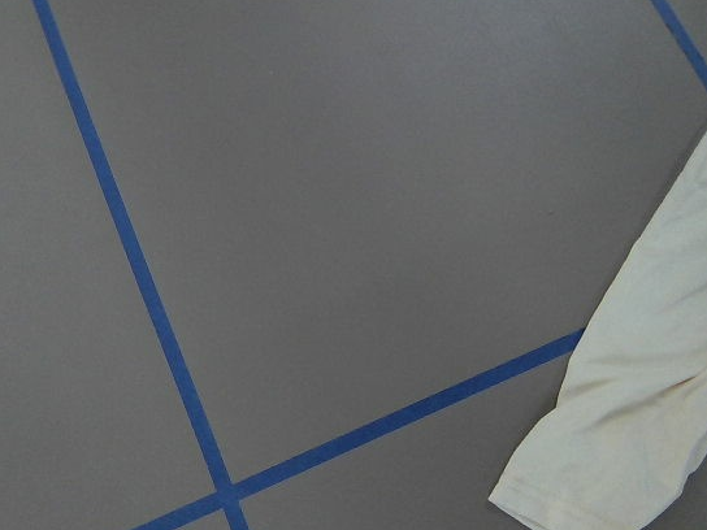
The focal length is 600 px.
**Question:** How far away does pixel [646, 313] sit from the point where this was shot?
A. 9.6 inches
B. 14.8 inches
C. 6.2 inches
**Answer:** B

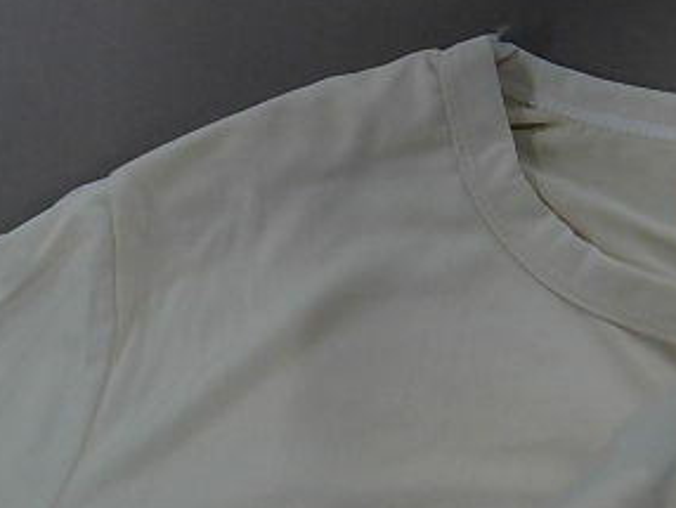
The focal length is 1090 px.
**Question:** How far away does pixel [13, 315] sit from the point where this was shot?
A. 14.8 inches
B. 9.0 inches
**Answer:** A

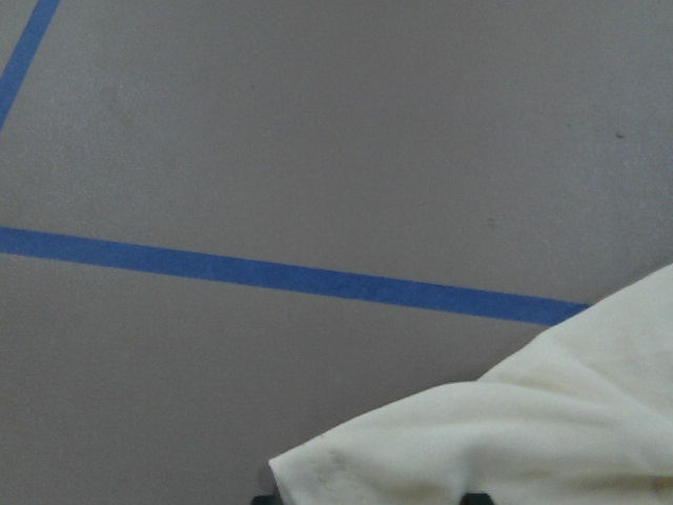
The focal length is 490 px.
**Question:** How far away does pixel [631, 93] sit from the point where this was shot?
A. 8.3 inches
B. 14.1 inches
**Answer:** A

